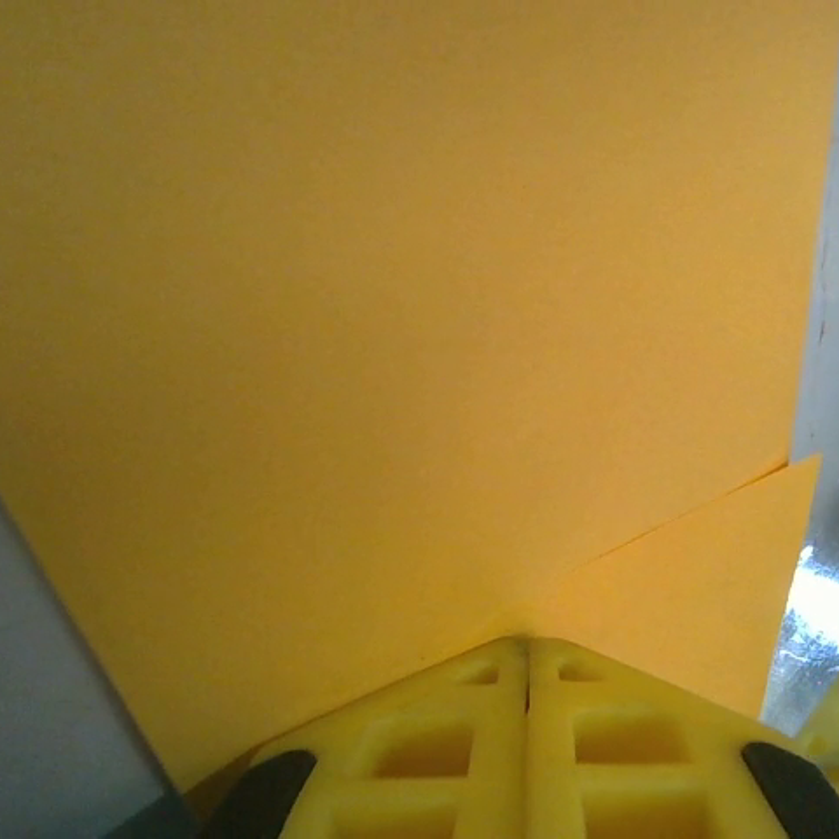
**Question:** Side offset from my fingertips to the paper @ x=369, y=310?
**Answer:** left: 1.5 centimetres

